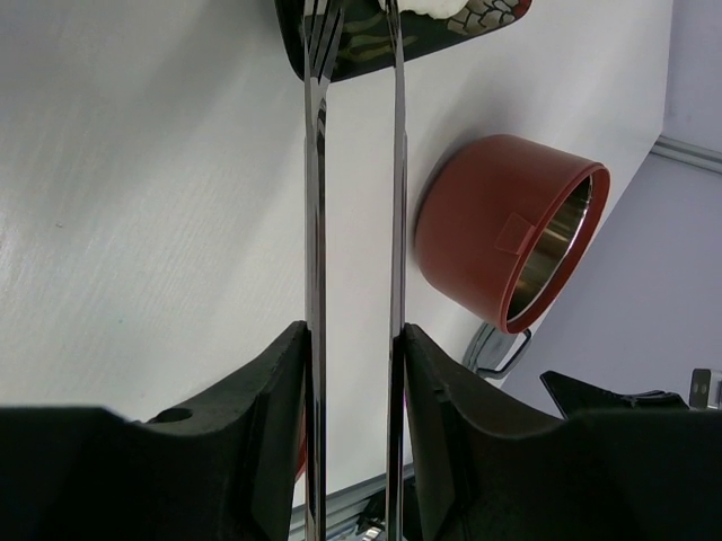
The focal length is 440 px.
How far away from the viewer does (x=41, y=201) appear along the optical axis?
0.527ft

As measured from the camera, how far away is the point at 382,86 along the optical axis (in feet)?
0.838

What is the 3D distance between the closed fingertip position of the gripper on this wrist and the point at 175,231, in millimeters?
111

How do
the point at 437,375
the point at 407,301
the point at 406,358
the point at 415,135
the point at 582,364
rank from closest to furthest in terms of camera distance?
the point at 437,375, the point at 406,358, the point at 415,135, the point at 407,301, the point at 582,364

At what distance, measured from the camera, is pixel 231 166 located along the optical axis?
0.210 m

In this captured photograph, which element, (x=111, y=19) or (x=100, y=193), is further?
(x=100, y=193)

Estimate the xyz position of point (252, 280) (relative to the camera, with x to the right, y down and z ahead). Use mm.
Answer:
(-65, 3, 257)

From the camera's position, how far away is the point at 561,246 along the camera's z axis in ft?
1.285

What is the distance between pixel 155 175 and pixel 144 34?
0.054 m

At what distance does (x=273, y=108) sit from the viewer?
21.1 centimetres

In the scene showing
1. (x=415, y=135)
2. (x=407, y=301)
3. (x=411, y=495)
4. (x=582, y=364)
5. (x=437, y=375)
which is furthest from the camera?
(x=582, y=364)

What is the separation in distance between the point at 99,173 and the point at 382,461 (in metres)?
0.513

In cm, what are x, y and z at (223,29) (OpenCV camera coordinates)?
(-5.6, -9.9, 17.6)

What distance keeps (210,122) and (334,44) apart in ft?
0.210

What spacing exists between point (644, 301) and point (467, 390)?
903mm

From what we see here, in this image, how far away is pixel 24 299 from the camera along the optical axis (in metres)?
0.173

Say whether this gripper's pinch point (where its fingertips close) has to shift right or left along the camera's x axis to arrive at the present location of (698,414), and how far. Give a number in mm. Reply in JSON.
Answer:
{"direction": "right", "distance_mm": 28}

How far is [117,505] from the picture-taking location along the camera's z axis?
3.8cm

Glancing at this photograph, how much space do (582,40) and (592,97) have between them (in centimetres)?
10.2

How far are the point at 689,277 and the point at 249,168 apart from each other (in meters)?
0.877

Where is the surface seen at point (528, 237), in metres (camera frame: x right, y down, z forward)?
(0.104, -0.024, 0.276)

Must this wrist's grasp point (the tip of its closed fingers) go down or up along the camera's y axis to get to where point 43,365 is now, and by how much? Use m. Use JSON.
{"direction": "down", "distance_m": 0.021}

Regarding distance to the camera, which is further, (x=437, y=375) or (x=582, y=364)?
(x=582, y=364)

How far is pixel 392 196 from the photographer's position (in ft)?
1.031

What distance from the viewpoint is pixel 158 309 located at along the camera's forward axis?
0.725ft

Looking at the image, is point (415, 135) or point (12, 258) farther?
point (415, 135)

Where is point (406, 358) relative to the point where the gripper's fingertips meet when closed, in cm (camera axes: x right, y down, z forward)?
(1.5, 0.6, -1.8)
